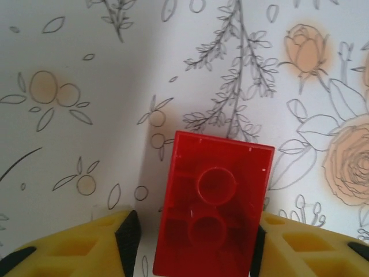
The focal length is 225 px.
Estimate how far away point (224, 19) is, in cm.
8.9
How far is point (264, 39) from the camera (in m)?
0.091
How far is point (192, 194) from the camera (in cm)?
7.5
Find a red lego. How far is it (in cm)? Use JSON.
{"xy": [213, 207], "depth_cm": 7.5}
